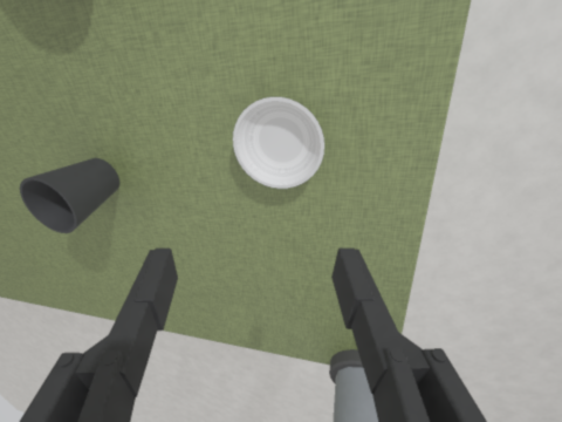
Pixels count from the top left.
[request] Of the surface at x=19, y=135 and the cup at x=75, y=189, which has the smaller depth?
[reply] cup at x=75, y=189
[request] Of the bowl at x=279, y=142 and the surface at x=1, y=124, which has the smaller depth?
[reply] bowl at x=279, y=142
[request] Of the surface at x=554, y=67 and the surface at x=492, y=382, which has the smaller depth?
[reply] surface at x=554, y=67
